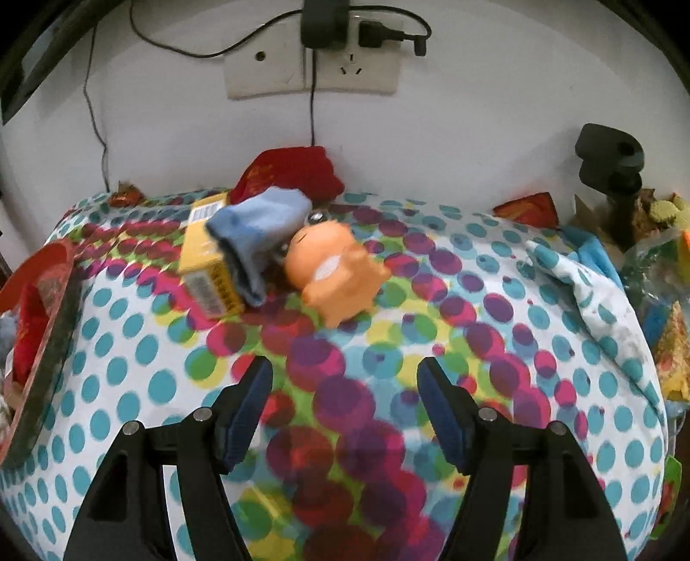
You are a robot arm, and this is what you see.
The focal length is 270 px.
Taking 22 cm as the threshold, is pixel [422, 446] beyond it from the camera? no
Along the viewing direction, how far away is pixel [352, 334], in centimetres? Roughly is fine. 17 cm
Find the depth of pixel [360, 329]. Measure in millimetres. 168 mm
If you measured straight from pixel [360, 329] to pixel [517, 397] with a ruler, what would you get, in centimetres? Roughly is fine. 11 cm
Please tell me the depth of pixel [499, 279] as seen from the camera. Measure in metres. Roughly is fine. 0.20 m
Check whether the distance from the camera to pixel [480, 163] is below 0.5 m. yes
